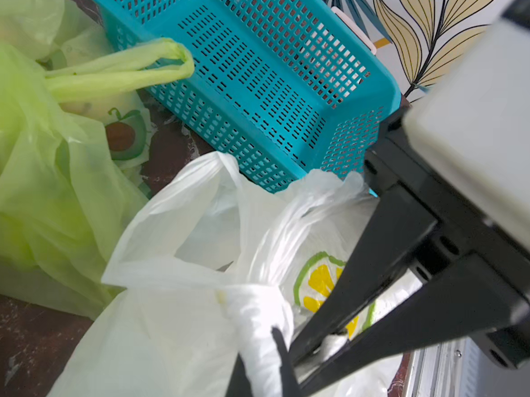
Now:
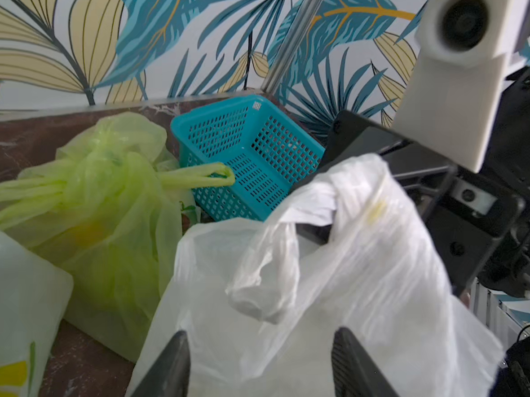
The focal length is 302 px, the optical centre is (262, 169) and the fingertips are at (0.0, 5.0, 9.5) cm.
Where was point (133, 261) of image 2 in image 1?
[47, 225]
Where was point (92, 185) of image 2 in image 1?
out of view
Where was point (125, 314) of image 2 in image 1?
[62, 278]
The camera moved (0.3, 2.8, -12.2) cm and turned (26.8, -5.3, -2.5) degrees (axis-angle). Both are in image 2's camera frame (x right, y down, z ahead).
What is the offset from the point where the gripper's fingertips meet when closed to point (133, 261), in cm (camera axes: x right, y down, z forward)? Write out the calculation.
Match in image 1: (47, 225)
Lens distortion: small
Without the rotation = (47, 225) rotated by (-26.8, 5.3, 2.5) degrees = (41, 377)
Disparity in y = 377 − 261 = 116 px
Pixels from centre = 377 − 169 = 208 px
Depth = (focal length × move down − pixels from centre × move ahead) ÷ disparity = (302 × 2.8 − 208 × (-12.2)) ÷ 116 = (845.6 − (-2537.6)) ÷ 116 = 3383.2 ÷ 116 = 29.2 cm
Right of the camera ≈ -12.4 cm
Down from the camera ≈ 8.4 cm
Offset = (right, down, depth) − fingertips = (-12.4, 8.4, 29.2) − (0.0, 5.0, 9.5) = (-12.4, 3.4, 19.7) cm
Would closing now pinch that exact spot? no
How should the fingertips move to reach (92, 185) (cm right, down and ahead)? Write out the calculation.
Match in image 1: out of view, so can't triangulate
Estimated depth ≈ 27.8 cm
Right of the camera = (x − centre x) × depth ÷ focal length = (92 − 262) × 27.8 ÷ 302 = -15.6 cm
Down from the camera = (y − centre y) × depth ÷ focal length = (185 − 169) × 27.8 ÷ 302 = 1.5 cm
Offset = (right, down, depth) − fingertips = (-15.6, 1.5, 27.8) − (0.0, 5.0, 9.5) = (-15.6, -3.5, 18.3) cm
Would closing now pinch that exact spot? no
